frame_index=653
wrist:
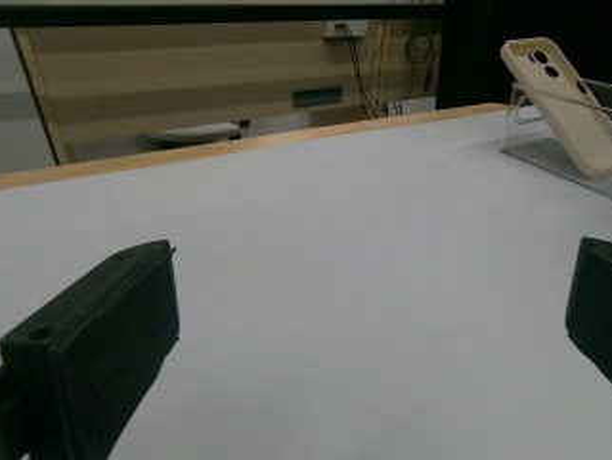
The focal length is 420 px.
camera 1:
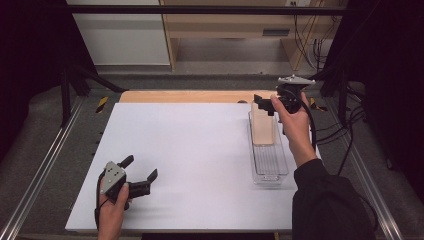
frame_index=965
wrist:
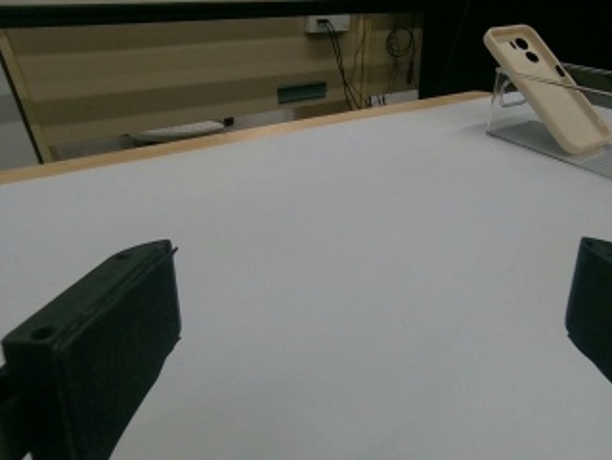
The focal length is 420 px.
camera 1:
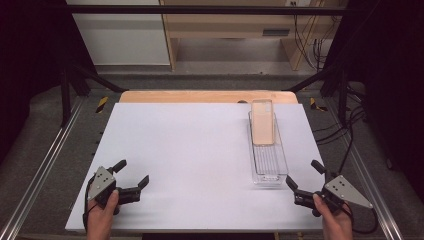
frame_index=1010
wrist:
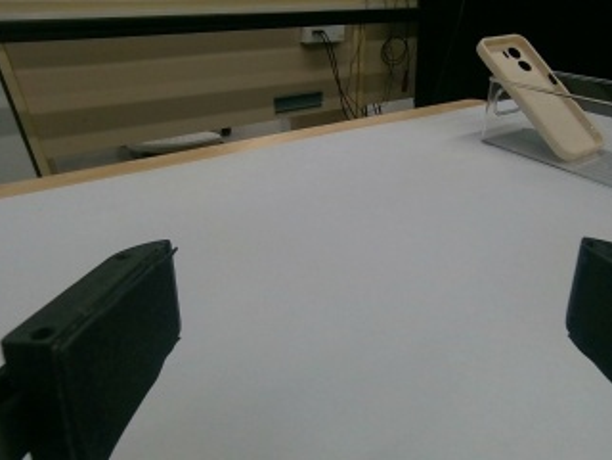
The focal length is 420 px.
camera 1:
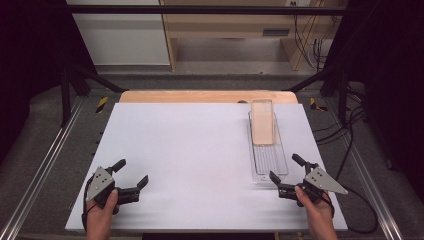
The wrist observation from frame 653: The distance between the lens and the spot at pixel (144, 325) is 7.9 cm.
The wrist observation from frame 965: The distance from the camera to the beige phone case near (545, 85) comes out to 44.6 cm.
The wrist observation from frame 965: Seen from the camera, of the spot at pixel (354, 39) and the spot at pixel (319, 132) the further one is the spot at pixel (354, 39).
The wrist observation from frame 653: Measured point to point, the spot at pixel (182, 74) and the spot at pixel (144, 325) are 142.7 cm apart.
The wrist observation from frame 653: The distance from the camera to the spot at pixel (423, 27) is 161.6 cm.
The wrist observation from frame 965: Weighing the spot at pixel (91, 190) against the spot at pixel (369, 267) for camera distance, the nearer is the spot at pixel (369, 267).
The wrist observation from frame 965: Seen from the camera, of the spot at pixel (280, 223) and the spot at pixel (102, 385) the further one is the spot at pixel (280, 223).
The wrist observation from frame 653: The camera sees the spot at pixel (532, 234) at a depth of 30.1 cm.
